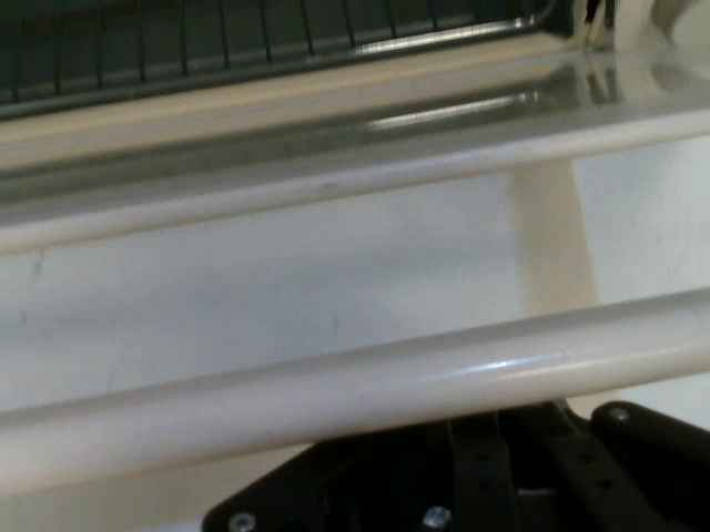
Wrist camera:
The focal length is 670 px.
The camera sees the spot at pixel <526, 274> at a depth of 14.5 in.
In camera coordinates, the spot at pixel <432, 243> has a depth of 14.9 in.
The spot at pixel <315, 248> has a depth from the camera of 14.9 in.
